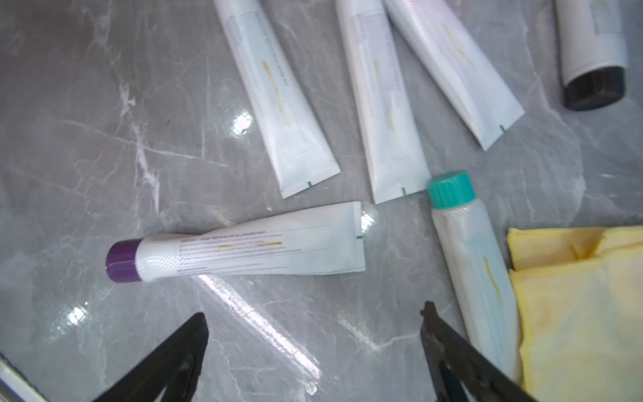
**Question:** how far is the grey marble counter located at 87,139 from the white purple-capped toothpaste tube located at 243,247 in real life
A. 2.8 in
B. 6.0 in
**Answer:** B

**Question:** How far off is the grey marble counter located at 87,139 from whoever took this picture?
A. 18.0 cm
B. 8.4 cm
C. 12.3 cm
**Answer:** A

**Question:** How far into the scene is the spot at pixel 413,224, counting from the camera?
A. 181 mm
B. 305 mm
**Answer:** A

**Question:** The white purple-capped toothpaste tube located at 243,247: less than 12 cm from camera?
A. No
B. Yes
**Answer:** A

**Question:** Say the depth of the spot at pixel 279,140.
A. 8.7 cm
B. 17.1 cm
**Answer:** B

